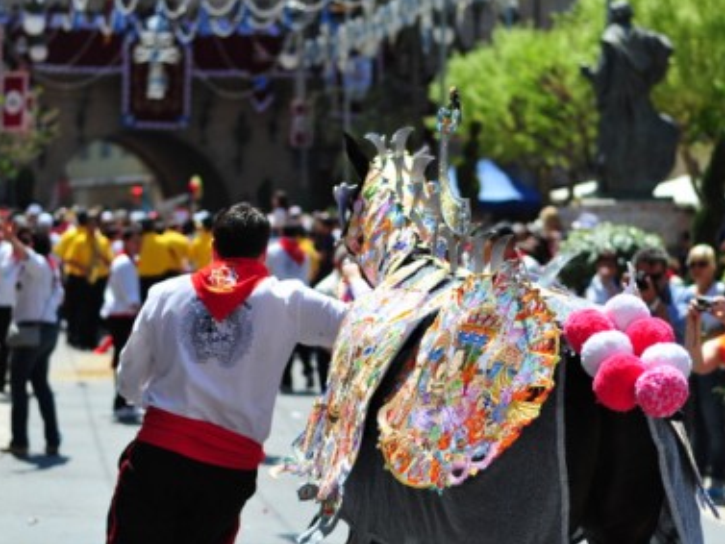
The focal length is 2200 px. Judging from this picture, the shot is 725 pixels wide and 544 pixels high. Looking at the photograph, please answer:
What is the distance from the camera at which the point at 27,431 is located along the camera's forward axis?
1801cm

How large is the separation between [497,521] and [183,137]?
55.0m

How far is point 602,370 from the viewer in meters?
6.38

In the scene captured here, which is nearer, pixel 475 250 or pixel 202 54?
pixel 475 250

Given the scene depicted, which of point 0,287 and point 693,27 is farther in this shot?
point 693,27

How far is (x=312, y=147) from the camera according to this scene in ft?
204

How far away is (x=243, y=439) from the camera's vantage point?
294 inches

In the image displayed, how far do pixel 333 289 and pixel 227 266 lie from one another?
32.9 feet

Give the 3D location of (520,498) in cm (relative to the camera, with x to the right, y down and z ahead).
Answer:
(47, 68, 663)

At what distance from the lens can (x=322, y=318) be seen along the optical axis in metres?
7.65

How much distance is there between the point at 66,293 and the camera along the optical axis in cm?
3075

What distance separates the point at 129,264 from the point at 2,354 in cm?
192

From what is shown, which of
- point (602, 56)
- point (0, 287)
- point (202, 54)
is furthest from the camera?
point (202, 54)

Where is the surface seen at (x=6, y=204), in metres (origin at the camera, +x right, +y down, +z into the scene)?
(-9.01, -1.71, 55.59)

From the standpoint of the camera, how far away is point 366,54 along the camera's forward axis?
157 feet

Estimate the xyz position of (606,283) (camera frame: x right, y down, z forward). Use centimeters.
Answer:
(172, 8, 1549)

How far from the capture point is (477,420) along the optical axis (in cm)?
662

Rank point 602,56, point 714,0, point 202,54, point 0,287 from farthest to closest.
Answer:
point 202,54, point 714,0, point 602,56, point 0,287

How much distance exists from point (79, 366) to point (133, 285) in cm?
610

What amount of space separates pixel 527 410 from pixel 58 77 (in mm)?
52784

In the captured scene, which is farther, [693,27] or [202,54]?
[202,54]

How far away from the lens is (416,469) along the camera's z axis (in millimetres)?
6734

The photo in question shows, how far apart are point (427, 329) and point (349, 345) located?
19.7 inches
